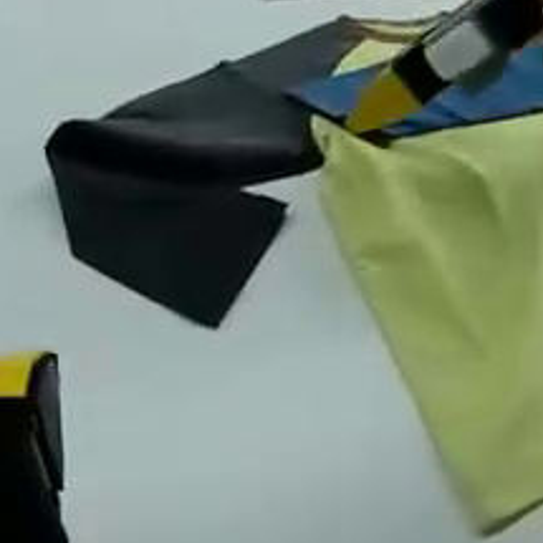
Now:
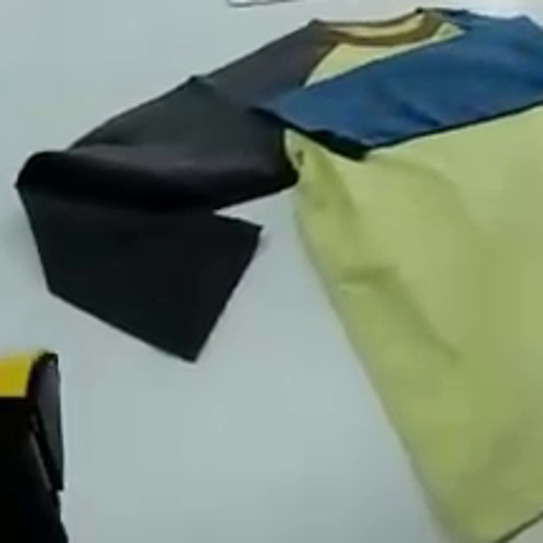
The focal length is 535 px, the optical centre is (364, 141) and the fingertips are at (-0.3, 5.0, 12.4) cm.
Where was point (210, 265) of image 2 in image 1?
[235, 238]
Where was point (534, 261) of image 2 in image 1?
out of view
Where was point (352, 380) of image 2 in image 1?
[372, 353]
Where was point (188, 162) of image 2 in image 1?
[216, 140]
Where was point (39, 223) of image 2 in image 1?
[66, 189]
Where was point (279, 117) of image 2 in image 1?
[306, 103]
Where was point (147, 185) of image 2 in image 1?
[176, 159]
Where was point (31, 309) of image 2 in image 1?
[53, 272]
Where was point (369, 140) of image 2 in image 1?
[394, 129]
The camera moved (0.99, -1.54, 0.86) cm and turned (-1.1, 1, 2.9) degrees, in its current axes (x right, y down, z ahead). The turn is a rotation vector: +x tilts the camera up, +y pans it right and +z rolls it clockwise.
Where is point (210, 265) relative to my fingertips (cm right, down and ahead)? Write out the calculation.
Same point in image 1: (235, 238)
Lens distortion: too large to triangulate
Depth ≈ 26.4 cm
Right of the camera ≈ -8.0 cm
Down from the camera ≈ 6.5 cm
Offset = (right, down, depth) − fingertips = (-8.0, 6.5, 26.4) − (-0.3, 5.0, 12.4) = (-7.7, 1.5, 14.0) cm
If I closed now, would that point be between the fingertips? no
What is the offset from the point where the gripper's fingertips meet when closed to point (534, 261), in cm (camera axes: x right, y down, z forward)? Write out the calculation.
Same point in image 1: out of view, so can't triangulate
Depth ≈ 28.1 cm
Right of the camera ≈ 9.4 cm
Down from the camera ≈ 6.7 cm
Offset = (right, down, depth) − fingertips = (9.4, 6.7, 28.1) − (-0.3, 5.0, 12.4) = (9.7, 1.7, 15.7) cm
If I closed now, would that point be between the fingertips? no
